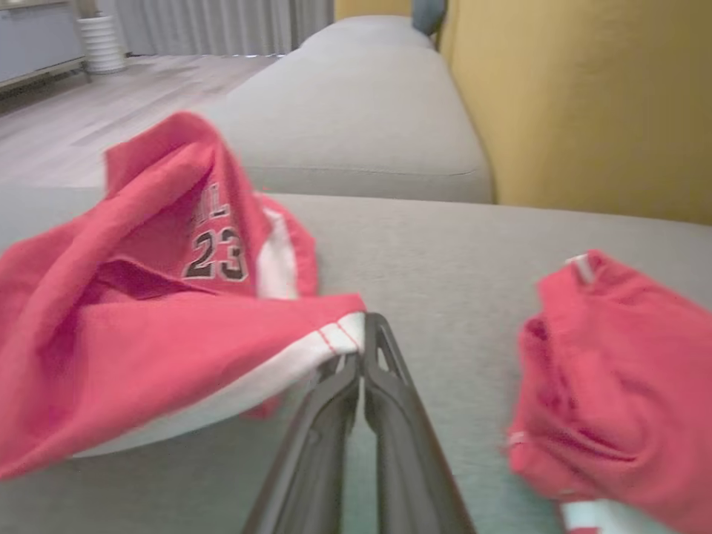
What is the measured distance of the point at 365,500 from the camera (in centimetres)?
13.8

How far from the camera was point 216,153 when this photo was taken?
23.6 centimetres

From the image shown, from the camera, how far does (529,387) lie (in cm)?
15.0

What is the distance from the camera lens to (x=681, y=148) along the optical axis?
1.348ft

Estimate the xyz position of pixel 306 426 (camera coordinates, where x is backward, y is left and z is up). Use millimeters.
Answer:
(-67, 9, -30)

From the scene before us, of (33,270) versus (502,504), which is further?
(33,270)

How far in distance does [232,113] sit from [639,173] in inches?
24.47

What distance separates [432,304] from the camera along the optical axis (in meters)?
0.236

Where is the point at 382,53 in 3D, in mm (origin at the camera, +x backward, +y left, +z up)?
(-1187, -83, 667)

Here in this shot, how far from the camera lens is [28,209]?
366 millimetres

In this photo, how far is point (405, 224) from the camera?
32.9 centimetres

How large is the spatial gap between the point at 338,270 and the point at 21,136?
225.5 cm

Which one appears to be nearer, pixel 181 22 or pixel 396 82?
pixel 396 82

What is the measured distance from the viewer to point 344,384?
0.254 ft

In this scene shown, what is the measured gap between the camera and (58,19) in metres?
2.340

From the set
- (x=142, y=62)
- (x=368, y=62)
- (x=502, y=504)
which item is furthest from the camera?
(x=142, y=62)

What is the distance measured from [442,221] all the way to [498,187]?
29.1 cm

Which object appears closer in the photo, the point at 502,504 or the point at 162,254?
the point at 502,504

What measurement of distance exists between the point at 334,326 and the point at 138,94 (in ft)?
9.256

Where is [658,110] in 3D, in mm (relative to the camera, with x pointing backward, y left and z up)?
(-392, -325, 169)

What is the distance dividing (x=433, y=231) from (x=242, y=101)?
57.2 cm

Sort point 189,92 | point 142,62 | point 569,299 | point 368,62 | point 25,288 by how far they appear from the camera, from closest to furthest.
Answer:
1. point 569,299
2. point 25,288
3. point 368,62
4. point 189,92
5. point 142,62

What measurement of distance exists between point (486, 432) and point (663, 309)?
0.406 ft
